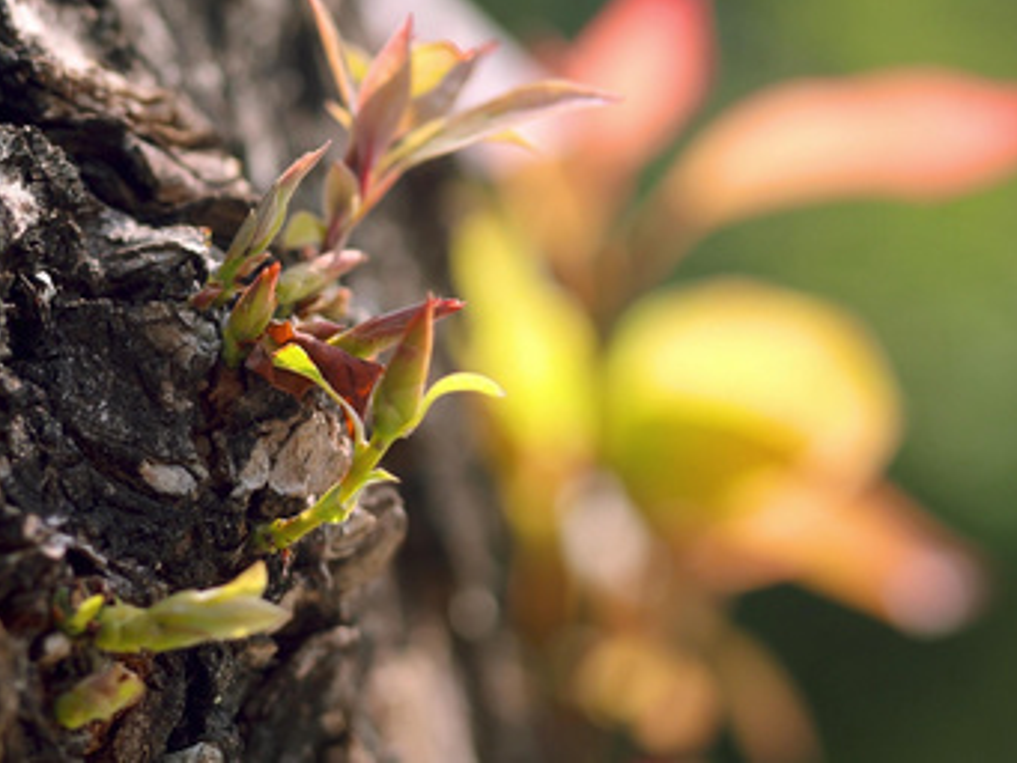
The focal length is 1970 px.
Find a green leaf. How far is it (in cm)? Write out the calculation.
Pixel: (484, 123)
Edge pixels: (377, 165), (606, 93)
Span in pixels = √((606 - 377)² + (165 - 93)²) = 240 px
Physical span ≈ 2.0 cm
Distance = focal length × physical span / span in pixels = 1970 × 2.0 / 240 = 16.4 cm
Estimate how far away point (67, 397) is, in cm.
15.8
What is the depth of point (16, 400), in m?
0.155
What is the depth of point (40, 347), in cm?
15.9
